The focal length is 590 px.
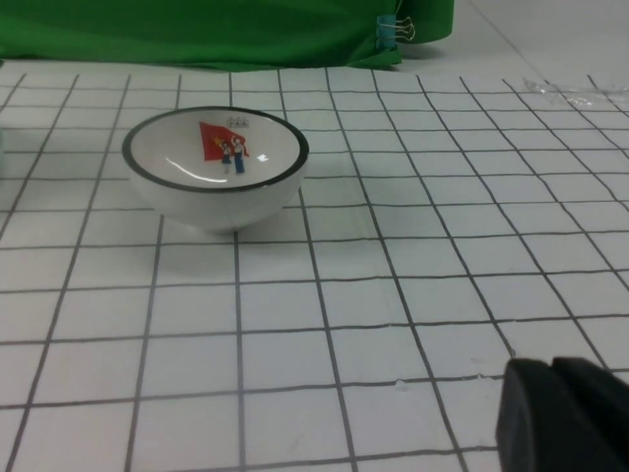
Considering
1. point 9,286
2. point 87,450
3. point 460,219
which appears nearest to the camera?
point 87,450

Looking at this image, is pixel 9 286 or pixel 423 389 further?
pixel 9 286

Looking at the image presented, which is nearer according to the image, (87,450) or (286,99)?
(87,450)

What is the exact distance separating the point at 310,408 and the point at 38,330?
148mm

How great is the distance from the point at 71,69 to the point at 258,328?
0.405 metres

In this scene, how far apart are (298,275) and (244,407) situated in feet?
0.335

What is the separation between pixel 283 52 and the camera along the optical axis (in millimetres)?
624

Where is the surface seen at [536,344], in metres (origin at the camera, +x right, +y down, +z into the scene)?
(0.123, 0.060, 0.325)

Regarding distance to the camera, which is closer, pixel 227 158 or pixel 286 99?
pixel 227 158

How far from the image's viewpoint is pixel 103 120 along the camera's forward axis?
0.513m

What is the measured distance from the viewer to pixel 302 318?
1.087 ft

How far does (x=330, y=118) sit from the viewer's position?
547 mm

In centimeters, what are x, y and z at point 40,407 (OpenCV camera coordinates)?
(-12.4, 7.8, 27.4)

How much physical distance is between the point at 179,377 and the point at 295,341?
6.2cm

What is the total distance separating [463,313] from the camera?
1.125ft

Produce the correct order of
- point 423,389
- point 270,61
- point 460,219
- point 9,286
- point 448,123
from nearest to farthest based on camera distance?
point 423,389 < point 9,286 < point 460,219 < point 448,123 < point 270,61

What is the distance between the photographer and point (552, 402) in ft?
0.282

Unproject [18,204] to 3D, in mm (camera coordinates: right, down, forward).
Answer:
(-196, -21, 404)

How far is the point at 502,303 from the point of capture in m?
0.352

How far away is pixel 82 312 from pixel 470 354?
0.691ft

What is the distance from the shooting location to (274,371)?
29.9cm

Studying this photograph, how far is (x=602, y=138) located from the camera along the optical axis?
55.2 cm

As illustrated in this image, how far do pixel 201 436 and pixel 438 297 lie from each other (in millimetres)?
160
